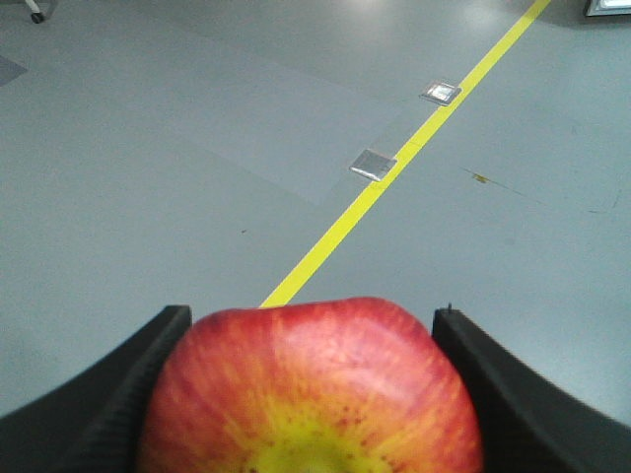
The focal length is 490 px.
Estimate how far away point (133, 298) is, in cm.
135.2
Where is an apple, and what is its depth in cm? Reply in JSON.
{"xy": [336, 386], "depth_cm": 9.0}
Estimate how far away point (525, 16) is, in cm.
208.1
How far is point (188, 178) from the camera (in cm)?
163.5
